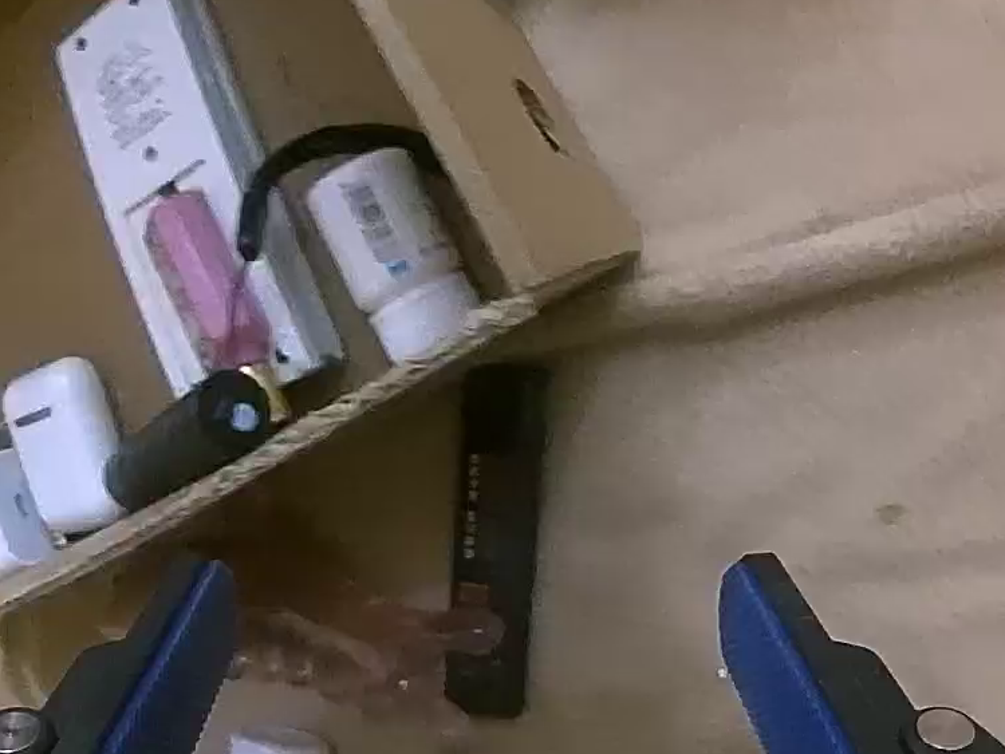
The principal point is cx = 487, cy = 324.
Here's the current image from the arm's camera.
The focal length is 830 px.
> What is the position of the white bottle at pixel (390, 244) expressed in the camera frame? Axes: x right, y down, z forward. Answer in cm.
(-2.0, -2.4, 17.7)
